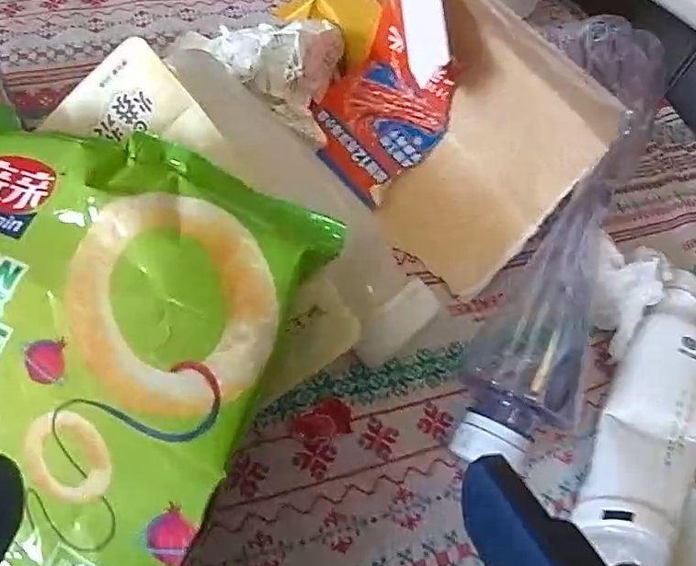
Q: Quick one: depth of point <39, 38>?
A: roughly 27.8cm
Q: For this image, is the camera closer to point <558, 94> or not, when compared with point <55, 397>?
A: no
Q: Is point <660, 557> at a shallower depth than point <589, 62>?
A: yes
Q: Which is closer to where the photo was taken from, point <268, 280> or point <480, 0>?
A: point <268, 280>
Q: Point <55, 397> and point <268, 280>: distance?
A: roughly 6.8cm
